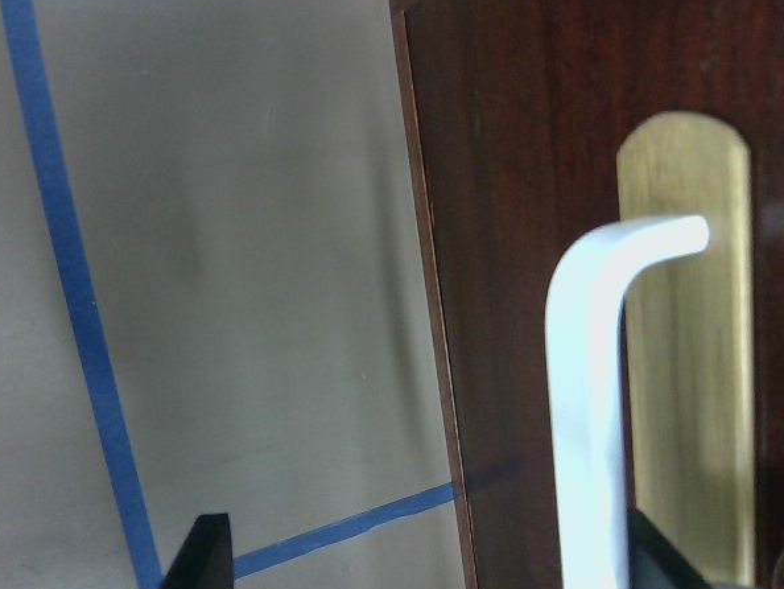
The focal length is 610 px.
Left or right in the image: which way should the brass plate at column 683, row 164 be moved to line up with the gripper? left
The white handle at column 594, row 275 right of jaws? Return a boolean. true
To get the white handle at column 594, row 275 onto the brass plate at column 683, row 164, is the required image direction down or up? up
